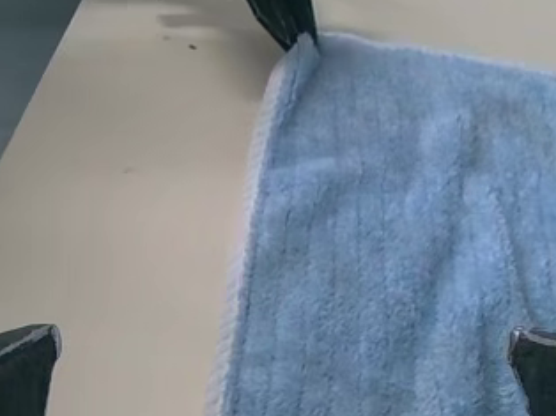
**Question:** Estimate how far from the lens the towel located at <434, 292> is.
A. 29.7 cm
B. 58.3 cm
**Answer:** A.

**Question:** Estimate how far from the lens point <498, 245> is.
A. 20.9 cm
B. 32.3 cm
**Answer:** B.

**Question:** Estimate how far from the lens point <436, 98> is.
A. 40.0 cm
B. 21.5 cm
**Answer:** A.

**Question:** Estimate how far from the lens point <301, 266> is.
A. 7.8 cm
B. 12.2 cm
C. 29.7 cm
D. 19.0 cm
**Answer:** C.

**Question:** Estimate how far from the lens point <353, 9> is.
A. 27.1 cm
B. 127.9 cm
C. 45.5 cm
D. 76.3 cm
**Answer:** C.

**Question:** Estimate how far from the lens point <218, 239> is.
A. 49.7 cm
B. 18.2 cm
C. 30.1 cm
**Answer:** C.

